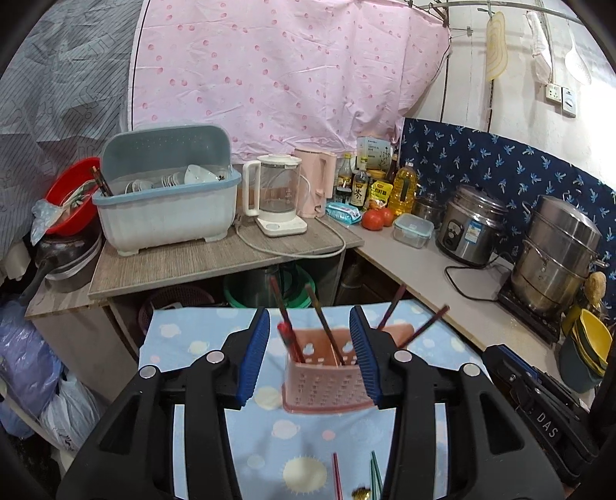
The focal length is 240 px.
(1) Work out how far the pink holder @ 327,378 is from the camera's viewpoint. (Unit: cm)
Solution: 26.4cm
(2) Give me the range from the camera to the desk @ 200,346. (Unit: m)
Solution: 0.400m
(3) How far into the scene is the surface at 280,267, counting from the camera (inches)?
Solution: 32.6in
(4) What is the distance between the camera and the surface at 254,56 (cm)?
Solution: 60.7cm
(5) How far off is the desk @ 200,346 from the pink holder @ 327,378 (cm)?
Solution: 27.2cm
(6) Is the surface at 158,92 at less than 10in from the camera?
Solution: no
